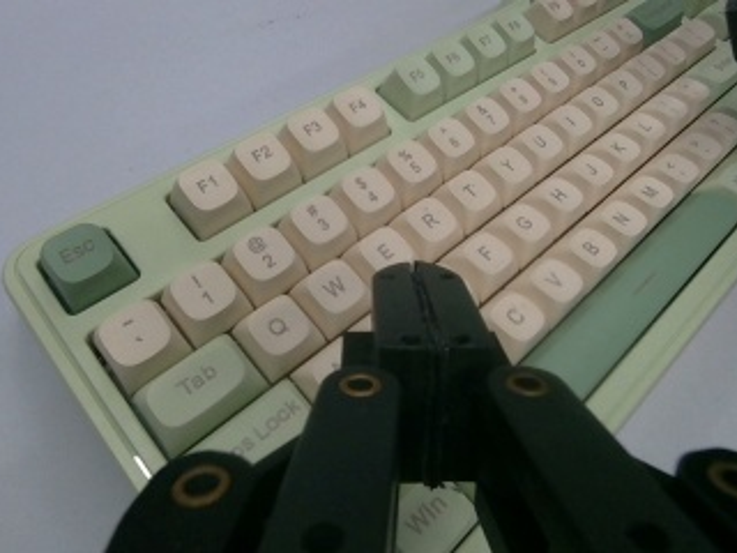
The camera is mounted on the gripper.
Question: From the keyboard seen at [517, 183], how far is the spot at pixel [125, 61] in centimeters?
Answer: About 18.2 cm.

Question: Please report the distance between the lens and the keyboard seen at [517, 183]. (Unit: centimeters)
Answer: About 16.6 cm.

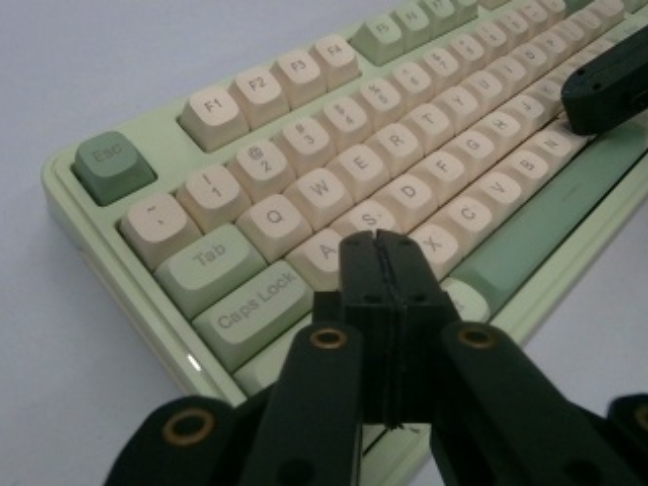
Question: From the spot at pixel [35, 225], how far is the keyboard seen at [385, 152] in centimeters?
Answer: About 13.0 cm.

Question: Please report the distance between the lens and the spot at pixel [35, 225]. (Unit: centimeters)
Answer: About 16.1 cm.

